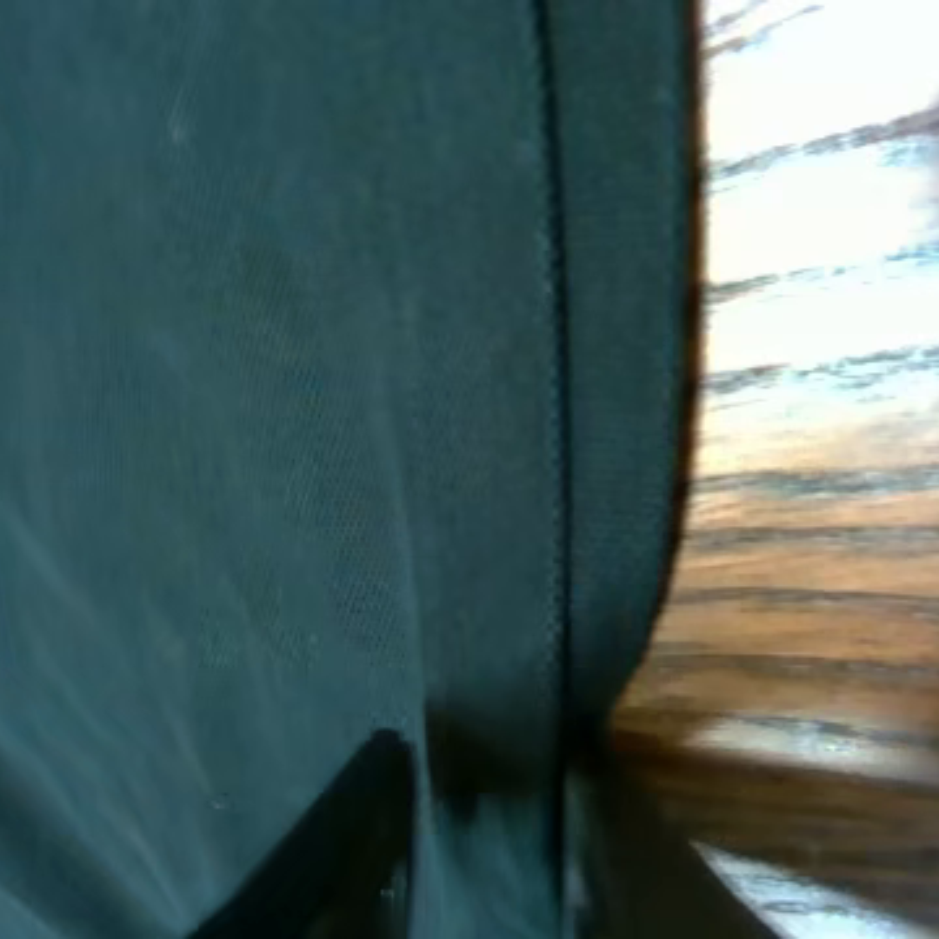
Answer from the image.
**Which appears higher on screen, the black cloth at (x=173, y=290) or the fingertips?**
the black cloth at (x=173, y=290)

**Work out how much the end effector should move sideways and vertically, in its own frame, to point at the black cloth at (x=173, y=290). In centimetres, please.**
4.0 left / 4.6 up

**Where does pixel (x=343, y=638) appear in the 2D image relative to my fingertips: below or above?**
above

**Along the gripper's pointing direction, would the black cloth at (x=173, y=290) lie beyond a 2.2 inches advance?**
no

